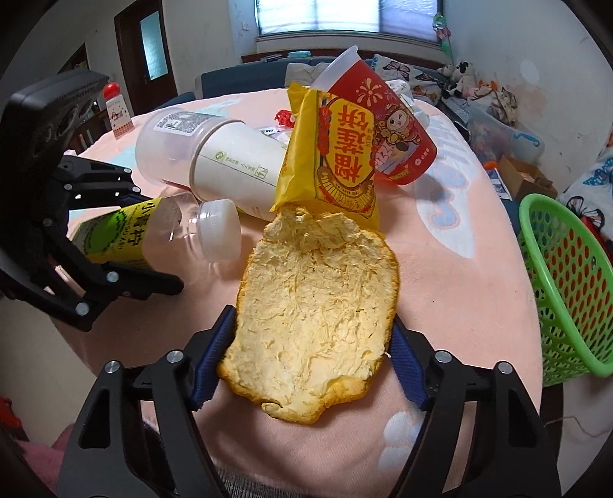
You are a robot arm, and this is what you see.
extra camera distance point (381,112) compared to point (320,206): 0.030 m
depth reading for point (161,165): 0.174 m
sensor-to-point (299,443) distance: 0.082 m
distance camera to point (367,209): 0.144 m
